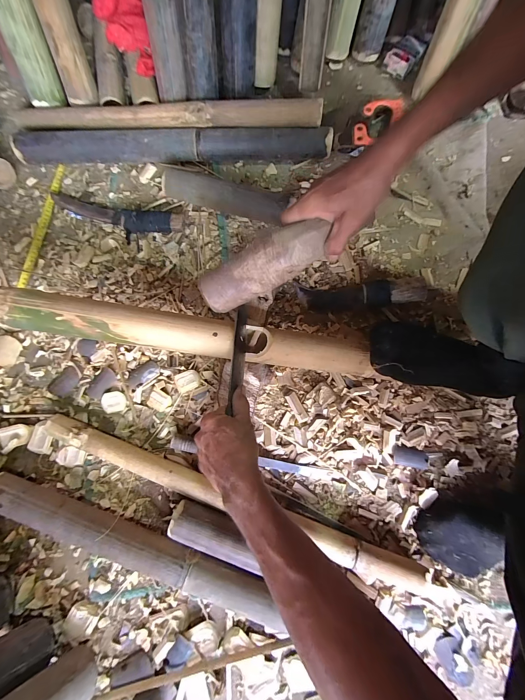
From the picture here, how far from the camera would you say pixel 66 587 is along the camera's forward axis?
459 mm

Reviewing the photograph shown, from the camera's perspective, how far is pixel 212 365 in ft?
1.727

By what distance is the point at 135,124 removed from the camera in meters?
0.564

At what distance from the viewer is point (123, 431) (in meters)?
0.499

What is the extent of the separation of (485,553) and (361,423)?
262 mm

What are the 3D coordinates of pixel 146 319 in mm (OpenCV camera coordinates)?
(-177, -47, 422)

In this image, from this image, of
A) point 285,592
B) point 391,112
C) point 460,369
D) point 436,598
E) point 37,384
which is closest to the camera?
point 285,592

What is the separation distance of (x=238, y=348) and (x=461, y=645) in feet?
1.918

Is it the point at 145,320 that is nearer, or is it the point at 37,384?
the point at 145,320

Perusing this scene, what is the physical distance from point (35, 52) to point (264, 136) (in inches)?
18.35

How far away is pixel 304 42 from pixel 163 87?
0.954 ft

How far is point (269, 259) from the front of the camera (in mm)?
368

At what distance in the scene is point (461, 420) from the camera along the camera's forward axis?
0.494 metres

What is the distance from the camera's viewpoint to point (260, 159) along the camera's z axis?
594 millimetres

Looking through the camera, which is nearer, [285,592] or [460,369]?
[285,592]

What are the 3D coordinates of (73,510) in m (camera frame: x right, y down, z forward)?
(-0.305, 0.258, 0.444)

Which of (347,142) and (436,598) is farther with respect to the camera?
(347,142)

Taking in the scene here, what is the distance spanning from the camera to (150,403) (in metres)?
0.510

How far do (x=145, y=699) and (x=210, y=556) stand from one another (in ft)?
0.830

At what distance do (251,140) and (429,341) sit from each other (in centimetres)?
51.3

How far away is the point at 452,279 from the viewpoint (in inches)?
21.62

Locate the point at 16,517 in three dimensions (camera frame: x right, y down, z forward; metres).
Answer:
(-0.385, 0.263, 0.431)

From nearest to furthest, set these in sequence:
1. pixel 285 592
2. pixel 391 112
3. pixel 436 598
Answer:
pixel 285 592, pixel 436 598, pixel 391 112
